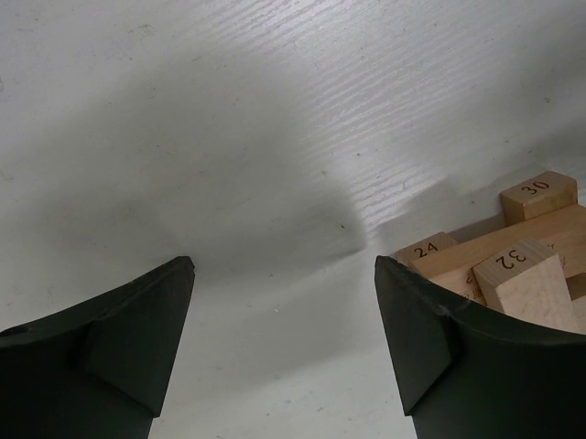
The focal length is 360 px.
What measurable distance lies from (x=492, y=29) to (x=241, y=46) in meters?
0.091

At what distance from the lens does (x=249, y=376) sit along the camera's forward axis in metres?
0.181

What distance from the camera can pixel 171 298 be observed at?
126mm

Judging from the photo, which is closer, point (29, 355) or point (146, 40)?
point (29, 355)

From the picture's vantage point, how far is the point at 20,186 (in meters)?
0.128

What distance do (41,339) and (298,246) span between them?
102 mm

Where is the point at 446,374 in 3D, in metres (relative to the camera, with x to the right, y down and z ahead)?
(0.033, 0.033, 0.079)

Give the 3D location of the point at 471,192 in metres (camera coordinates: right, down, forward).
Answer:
(0.077, -0.014, 0.156)

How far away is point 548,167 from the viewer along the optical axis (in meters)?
0.157

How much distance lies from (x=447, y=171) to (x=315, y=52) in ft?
0.239

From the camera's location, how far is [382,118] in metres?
0.137

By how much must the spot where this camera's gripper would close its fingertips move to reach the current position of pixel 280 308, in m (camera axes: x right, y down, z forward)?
(-0.001, 0.023, 0.017)

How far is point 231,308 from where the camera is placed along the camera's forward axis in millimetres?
163

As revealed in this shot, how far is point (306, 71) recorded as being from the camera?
0.416 ft

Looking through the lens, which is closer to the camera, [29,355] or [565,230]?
[29,355]

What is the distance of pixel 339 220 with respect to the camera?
0.153 m

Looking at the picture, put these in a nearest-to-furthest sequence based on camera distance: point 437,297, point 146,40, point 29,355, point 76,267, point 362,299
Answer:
point 29,355
point 437,297
point 146,40
point 76,267
point 362,299

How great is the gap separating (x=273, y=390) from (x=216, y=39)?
165 millimetres

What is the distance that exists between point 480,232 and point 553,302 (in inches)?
1.72

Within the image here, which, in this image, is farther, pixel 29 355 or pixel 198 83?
pixel 198 83

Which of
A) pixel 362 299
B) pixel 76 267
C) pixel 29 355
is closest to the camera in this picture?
pixel 29 355

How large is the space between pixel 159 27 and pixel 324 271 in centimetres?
11.3

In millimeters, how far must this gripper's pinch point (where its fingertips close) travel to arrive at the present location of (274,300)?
24

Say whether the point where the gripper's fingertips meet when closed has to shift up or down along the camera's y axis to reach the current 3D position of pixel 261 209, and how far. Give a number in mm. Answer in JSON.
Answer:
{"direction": "up", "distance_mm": 22}

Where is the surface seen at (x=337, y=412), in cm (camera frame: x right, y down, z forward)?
(2.4, 10.6, 20.2)

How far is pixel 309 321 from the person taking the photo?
0.565 ft

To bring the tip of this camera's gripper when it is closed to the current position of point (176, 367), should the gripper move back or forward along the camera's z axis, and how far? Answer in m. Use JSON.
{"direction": "forward", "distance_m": 0.023}
